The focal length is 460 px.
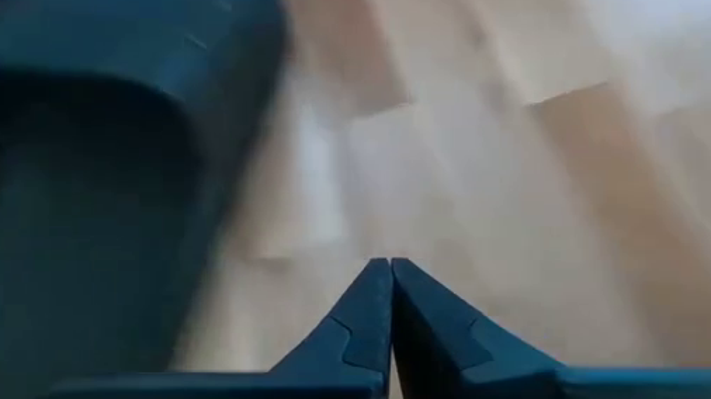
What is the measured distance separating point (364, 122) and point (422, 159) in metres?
0.031

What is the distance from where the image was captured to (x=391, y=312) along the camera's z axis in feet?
0.254

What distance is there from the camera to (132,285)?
181 mm

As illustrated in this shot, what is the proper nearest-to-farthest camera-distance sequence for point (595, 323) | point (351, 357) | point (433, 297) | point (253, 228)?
point (351, 357), point (433, 297), point (595, 323), point (253, 228)

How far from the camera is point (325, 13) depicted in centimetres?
22.9

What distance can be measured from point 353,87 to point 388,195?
0.057 m

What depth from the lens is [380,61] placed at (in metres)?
0.213

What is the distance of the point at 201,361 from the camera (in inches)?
6.75

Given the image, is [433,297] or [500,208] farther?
[500,208]

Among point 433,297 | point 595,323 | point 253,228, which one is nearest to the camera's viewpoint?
point 433,297

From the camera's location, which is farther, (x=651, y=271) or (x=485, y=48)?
(x=485, y=48)

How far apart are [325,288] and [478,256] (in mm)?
60

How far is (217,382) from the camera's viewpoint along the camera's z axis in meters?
0.035

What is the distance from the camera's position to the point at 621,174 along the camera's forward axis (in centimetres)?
17.6

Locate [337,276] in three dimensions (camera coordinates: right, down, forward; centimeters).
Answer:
(-0.7, 3.0, 17.7)

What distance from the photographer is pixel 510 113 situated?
19.3 cm

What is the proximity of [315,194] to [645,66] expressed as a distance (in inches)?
5.90

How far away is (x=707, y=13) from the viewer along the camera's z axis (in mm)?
198

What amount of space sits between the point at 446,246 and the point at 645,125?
0.311 ft

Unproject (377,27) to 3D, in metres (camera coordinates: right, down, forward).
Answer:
(0.011, -0.084, 0.221)

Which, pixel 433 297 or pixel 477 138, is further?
pixel 477 138

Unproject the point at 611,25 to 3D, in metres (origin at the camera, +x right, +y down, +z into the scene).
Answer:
(0.114, -0.077, 0.203)

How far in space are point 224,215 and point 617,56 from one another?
0.181 meters
